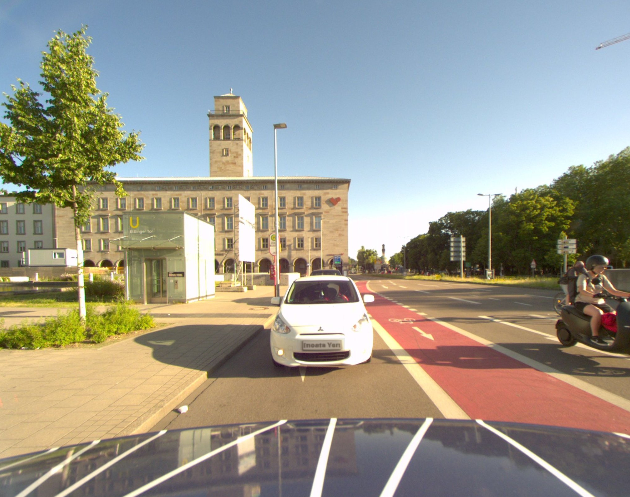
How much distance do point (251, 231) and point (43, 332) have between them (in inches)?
693

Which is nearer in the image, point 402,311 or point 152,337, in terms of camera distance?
point 152,337

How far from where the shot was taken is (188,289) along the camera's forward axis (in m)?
13.6

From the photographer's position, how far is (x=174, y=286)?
13309 mm

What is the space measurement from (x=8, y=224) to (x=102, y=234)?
23.3 metres

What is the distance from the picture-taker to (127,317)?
756cm

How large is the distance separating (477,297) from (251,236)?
16.7 metres

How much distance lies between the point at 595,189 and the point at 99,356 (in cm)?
8175

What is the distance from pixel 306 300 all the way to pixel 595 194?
79.2 metres

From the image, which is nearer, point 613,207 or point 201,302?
point 201,302

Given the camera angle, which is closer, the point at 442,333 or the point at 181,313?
the point at 442,333

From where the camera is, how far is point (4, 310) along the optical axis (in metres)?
12.1

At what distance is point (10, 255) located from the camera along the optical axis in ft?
214

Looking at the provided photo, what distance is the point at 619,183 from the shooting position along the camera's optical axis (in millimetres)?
52908

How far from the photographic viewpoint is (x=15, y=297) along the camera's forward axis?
16123mm

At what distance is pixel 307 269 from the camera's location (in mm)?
61252

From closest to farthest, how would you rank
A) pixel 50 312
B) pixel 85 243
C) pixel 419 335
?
pixel 419 335 < pixel 50 312 < pixel 85 243

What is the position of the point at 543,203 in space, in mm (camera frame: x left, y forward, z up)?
(-42720, 50990, 8248)

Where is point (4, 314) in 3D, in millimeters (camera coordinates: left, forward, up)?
(11205, 10920, -2456)

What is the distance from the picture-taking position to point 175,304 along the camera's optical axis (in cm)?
1326

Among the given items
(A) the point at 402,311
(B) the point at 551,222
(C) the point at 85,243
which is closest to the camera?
(A) the point at 402,311

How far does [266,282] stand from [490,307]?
22.7 m

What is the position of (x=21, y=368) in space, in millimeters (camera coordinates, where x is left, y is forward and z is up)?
(4857, 4893, -2022)
